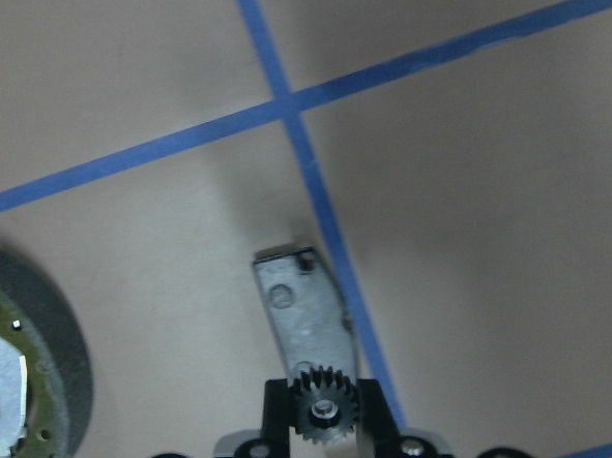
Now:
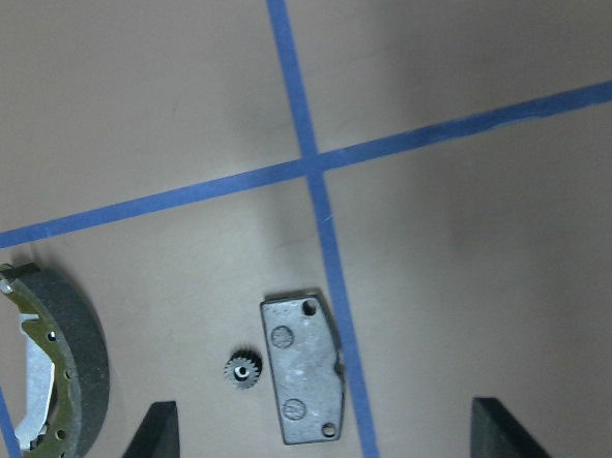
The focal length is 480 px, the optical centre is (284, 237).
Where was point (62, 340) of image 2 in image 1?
[30, 328]
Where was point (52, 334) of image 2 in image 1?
[16, 323]
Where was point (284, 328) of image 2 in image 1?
[282, 287]
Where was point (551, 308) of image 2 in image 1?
[554, 235]
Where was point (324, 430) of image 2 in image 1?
hidden
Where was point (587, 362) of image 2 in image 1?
[592, 286]
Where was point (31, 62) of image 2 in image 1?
out of view
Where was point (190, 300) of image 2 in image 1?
[168, 269]
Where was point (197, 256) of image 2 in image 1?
[171, 219]
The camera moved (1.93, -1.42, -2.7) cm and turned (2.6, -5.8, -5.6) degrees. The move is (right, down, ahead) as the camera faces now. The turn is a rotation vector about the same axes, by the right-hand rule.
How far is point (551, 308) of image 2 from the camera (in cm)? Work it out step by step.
Match in image 1: (554, 235)
Lens distortion: small
With the camera's turn undone = (554, 235) rotated by (-2.6, 5.8, 5.6) degrees = (620, 288)
Disparity in x = 620 - 551 = 69 px
Pixels from centre = 620 - 284 = 336 px
Depth = (focal length * move right - pixels from centre * move ahead) / disparity = (480 * 1.93 - 336 * (-2.7)) / 69 = (926.4 - (-907.2)) / 69 = 1833.6 / 69 = 26.6 cm
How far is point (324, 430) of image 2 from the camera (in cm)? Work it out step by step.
Match in image 1: hidden, so can't triangulate
Depth ≈ 28.6 cm
